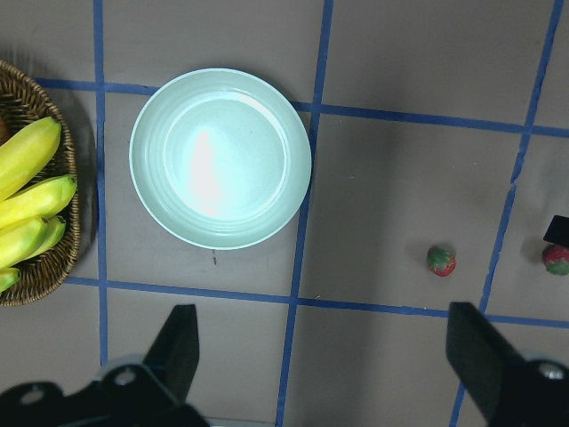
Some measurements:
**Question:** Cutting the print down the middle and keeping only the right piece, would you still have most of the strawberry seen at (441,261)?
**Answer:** yes

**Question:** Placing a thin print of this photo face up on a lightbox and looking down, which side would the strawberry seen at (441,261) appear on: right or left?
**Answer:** right

